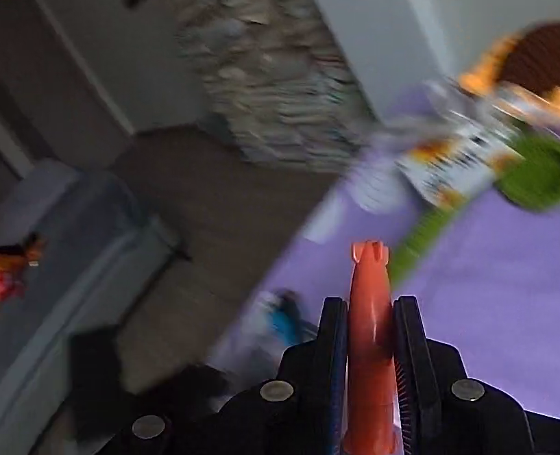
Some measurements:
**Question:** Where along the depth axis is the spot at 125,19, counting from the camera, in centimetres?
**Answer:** I'd estimate 233 centimetres.

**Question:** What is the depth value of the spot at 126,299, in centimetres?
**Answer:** 152 centimetres or so.

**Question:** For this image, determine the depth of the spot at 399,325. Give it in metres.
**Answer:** It's roughly 0.10 metres from the lens.

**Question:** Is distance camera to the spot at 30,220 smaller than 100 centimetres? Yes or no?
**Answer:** No

